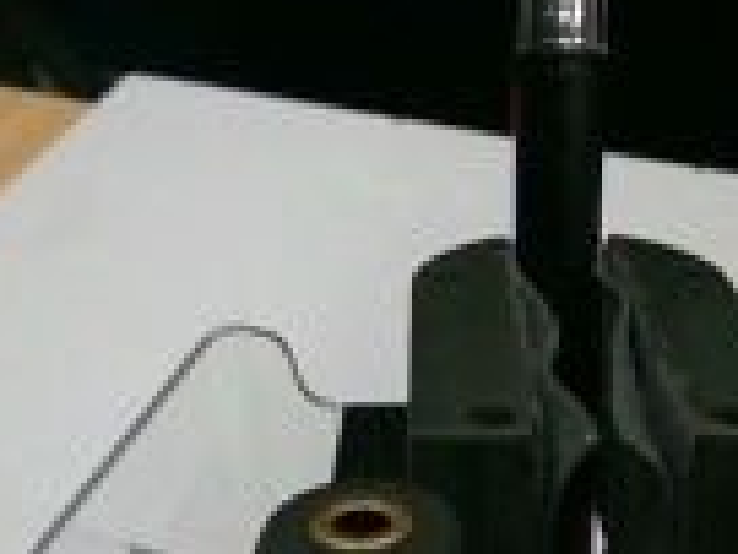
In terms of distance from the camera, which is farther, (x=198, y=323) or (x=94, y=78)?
(x=94, y=78)

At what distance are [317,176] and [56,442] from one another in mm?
158

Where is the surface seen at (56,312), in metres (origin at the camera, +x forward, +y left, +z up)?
(0.410, 0.104, -0.013)

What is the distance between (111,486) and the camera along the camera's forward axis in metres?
0.209

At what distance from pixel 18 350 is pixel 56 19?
93.7 cm

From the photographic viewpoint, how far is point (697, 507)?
78 millimetres

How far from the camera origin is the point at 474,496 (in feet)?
0.265

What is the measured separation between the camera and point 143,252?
17.06 inches

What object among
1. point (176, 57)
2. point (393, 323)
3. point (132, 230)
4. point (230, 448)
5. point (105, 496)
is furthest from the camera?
point (176, 57)

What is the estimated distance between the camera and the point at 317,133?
0.492m

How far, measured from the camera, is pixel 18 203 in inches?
18.22

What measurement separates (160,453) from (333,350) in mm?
168

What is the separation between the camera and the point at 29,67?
1.334 meters

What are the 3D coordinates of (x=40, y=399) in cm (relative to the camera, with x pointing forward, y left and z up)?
(37.5, 10.1, -3.9)

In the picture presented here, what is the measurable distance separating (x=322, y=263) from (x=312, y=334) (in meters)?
0.038

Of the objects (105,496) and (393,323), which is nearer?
(105,496)

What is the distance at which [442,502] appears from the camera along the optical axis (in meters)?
0.076
